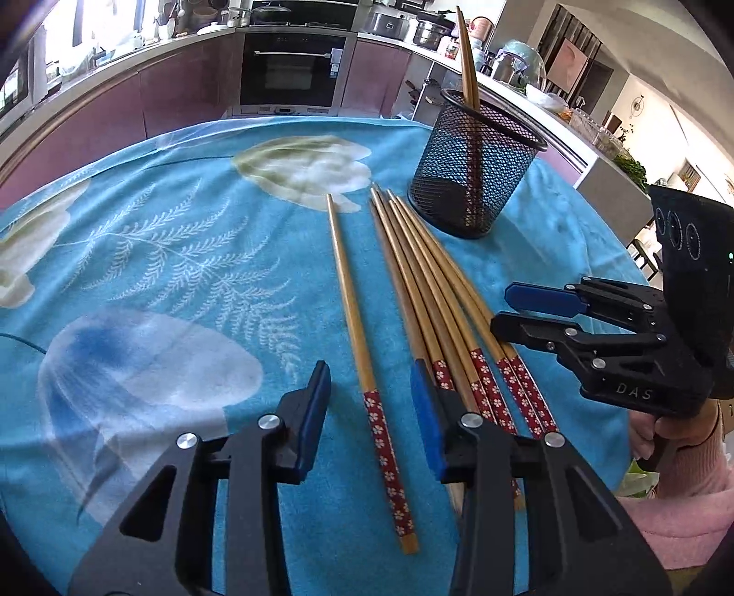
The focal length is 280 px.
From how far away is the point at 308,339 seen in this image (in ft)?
0.45

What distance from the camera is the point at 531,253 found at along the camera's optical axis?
23.2 centimetres

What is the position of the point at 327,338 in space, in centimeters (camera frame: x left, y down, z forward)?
(2.1, 2.1, 14.1)

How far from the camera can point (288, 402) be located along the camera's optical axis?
0.302 ft

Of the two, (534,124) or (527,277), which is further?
(534,124)

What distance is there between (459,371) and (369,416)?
54mm

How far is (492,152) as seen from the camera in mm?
159

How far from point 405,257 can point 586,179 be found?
0.68 meters

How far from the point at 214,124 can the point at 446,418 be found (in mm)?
323

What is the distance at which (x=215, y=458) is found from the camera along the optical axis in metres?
0.06

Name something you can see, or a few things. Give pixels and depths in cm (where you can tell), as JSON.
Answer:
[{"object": "blue tablecloth", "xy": [160, 256], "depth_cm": 14.0}, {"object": "black mesh cup", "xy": [477, 174]}]

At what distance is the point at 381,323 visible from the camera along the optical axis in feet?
0.50

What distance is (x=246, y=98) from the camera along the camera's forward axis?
66.03 inches

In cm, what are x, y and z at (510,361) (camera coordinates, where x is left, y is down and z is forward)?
(-8.6, 4.0, 15.4)

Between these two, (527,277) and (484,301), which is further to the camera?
(527,277)

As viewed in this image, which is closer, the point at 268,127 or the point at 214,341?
the point at 214,341

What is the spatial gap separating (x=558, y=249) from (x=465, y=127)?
183mm

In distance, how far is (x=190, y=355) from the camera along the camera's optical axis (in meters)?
0.12
